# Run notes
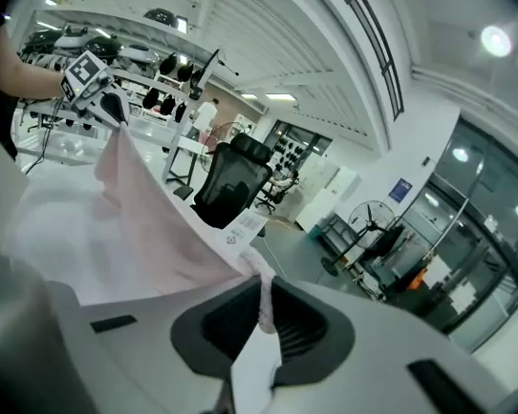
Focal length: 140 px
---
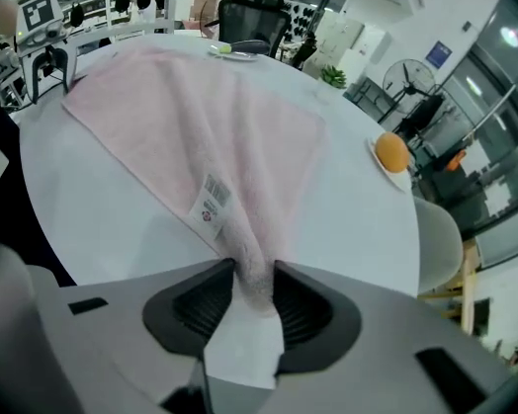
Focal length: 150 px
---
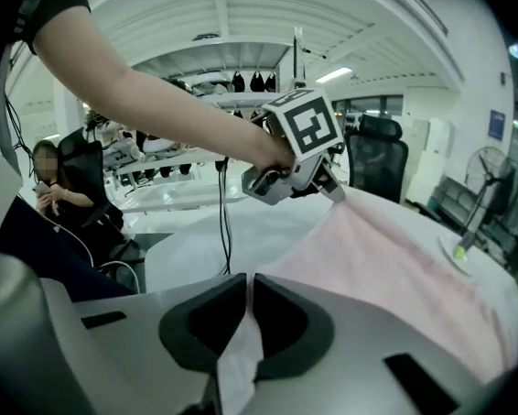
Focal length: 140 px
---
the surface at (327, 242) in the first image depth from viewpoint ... 2.8 metres
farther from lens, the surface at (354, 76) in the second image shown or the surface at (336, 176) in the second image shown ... the surface at (354, 76) in the second image shown
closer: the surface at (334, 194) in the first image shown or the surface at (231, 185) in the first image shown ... the surface at (231, 185) in the first image shown
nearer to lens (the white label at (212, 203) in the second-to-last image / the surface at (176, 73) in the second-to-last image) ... the white label at (212, 203) in the second-to-last image
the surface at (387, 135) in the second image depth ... 0.2 metres
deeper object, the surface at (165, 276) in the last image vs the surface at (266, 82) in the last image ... the surface at (266, 82) in the last image
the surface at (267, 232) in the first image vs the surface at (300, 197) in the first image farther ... the surface at (300, 197) in the first image
